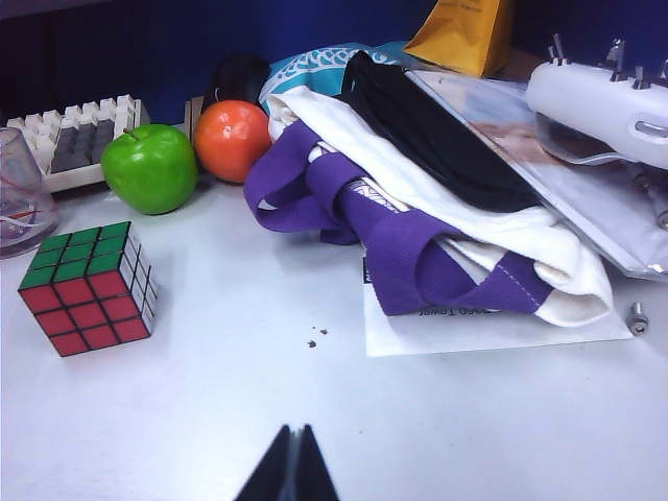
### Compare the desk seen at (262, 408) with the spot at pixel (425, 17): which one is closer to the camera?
desk seen at (262, 408)

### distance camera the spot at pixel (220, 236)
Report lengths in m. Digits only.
0.402

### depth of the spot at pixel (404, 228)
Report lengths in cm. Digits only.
25.7

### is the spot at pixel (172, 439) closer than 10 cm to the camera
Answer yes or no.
No

